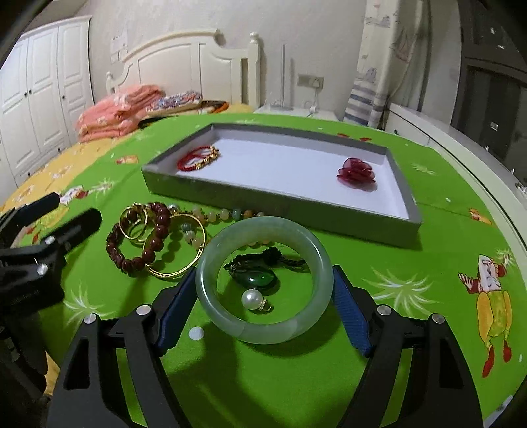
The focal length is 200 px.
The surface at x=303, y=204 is twenty-seven millimetres above the table.
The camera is one hundred twenty-eight millimetres above the table.
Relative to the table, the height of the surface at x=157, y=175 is thirty millimetres.
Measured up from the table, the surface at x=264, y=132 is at twenty-one millimetres.
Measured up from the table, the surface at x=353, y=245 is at zero millimetres.
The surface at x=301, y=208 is twenty-two millimetres above the table.
